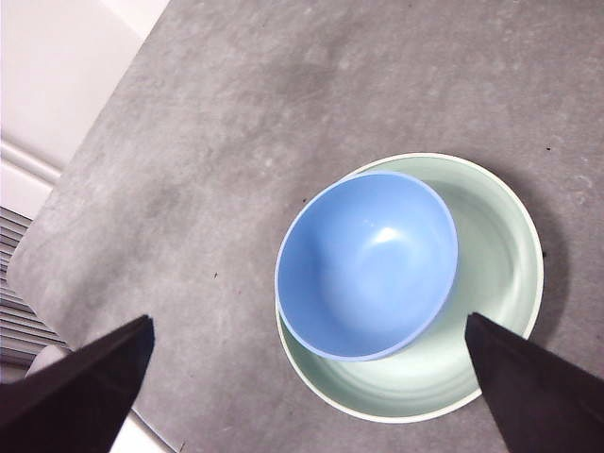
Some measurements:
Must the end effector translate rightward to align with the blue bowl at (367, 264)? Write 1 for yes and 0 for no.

1

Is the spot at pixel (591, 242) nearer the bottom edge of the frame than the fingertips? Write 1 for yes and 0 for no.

0

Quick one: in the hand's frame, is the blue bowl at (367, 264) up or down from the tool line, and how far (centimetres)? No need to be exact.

down by 8 cm

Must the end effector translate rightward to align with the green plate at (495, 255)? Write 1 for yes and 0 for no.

1

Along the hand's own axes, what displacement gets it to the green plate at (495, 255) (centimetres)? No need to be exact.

right by 13 cm, down by 6 cm, forward by 17 cm

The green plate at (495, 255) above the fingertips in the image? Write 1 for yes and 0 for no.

1

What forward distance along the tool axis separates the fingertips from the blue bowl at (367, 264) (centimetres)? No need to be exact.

about 21 cm

